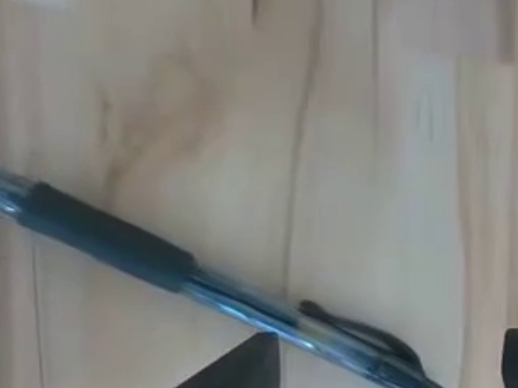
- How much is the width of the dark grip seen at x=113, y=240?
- About 1.0cm.
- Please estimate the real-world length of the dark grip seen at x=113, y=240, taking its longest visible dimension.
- About 4.1cm.
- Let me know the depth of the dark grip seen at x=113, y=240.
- About 13.3cm.
